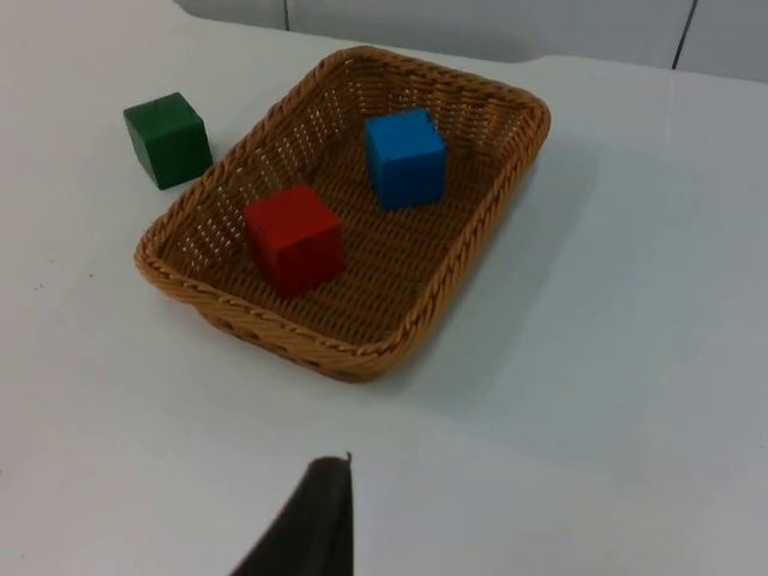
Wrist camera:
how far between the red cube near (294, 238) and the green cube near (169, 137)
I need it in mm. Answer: ~167 millimetres
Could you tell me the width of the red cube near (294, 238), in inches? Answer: Around 2.5 inches across.
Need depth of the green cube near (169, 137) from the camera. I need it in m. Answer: I'd estimate 0.567 metres.
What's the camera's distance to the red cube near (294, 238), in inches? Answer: The red cube near (294, 238) sits about 18.6 inches away.
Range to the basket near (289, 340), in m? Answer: 0.422 metres from the camera.
